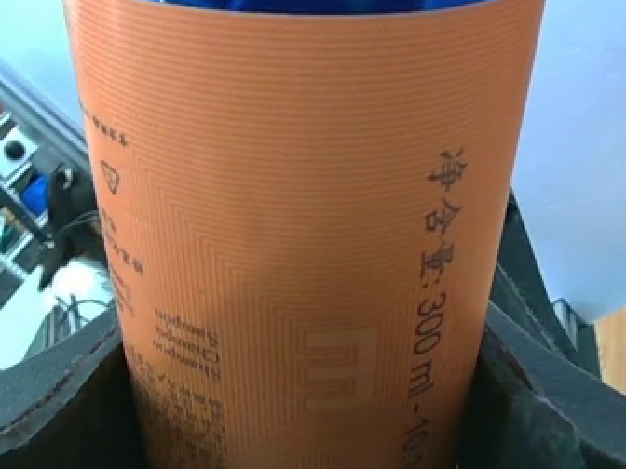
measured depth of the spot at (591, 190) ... 76.4 cm
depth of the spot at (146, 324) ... 9.1 cm
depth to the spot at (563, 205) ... 78.3 cm
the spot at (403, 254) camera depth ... 7.8 cm
